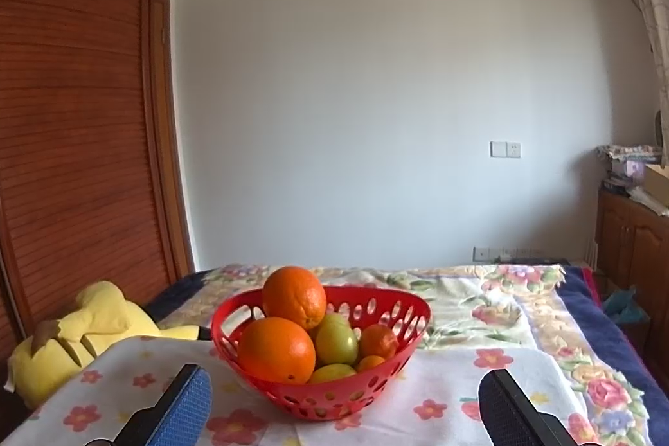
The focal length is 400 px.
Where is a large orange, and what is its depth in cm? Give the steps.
Position in the image: (292, 293)
Edge pixels: (264, 284), (325, 306)
Span in the image = sqrt((325 - 264)**2 + (306 - 284)**2) = 65 px
True span ~ 7.8 cm
Distance = focal length * true span / span in the image = 400 * 7.8 / 65 = 48.0 cm
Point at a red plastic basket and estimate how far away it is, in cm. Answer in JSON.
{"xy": [367, 304], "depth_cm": 52.8}
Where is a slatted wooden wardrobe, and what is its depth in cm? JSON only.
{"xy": [53, 81], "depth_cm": 78.0}
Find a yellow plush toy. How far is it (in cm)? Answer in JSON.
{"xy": [103, 319], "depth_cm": 75.1}
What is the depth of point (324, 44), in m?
1.976
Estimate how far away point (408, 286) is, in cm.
138.3
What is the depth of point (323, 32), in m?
1.951
